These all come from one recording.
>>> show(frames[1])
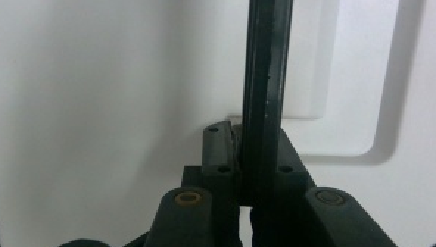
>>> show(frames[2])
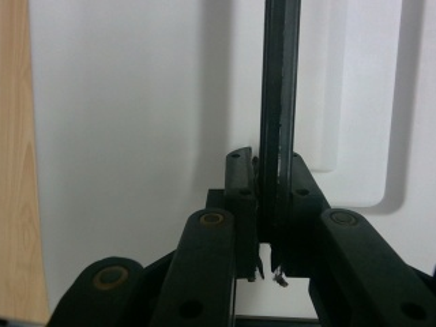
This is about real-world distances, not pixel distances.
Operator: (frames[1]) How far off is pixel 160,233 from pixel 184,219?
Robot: Approximately 0.6 cm
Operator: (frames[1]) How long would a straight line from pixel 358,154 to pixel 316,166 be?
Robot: Approximately 2.5 cm
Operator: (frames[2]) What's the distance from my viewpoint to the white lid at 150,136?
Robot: Approximately 33.2 cm
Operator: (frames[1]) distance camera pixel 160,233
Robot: Approximately 6.2 cm
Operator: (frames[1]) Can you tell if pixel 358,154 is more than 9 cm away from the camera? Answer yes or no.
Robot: Yes
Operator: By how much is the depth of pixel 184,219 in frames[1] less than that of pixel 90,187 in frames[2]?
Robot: 28.5 cm
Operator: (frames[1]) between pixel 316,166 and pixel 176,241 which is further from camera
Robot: Pixel 316,166
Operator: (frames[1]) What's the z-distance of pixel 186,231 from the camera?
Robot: Approximately 6.3 cm
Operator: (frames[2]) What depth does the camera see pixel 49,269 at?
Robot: Approximately 38.1 cm
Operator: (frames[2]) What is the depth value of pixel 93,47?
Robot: Approximately 31.5 cm
